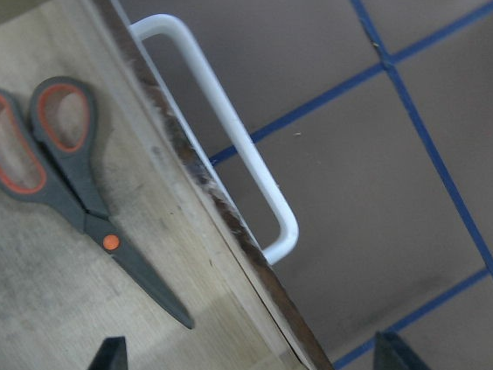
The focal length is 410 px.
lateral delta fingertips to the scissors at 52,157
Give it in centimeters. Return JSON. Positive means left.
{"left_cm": 11.6}

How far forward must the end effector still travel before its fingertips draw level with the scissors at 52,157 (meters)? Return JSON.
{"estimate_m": 0.099}

